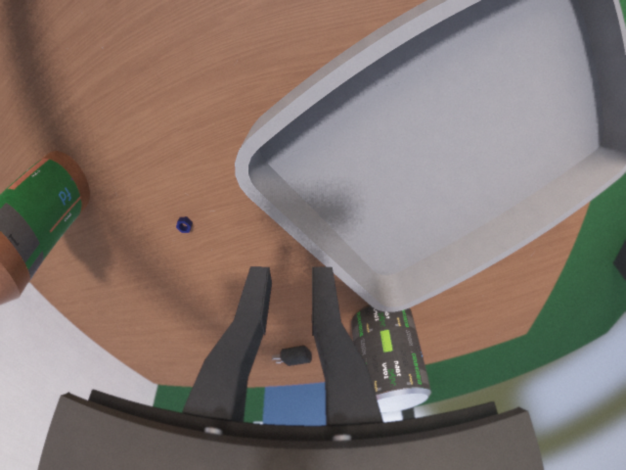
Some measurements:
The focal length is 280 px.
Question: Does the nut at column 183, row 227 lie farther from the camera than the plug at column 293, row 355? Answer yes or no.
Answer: No.

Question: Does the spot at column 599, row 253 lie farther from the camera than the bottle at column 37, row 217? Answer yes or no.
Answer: Yes.

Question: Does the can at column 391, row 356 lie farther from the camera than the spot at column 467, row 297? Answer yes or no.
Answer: No.

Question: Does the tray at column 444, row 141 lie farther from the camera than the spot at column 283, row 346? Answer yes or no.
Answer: No.

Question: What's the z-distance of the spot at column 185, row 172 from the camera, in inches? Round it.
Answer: That's 8 in.

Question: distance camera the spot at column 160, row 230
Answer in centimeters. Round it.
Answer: About 24 cm from the camera.

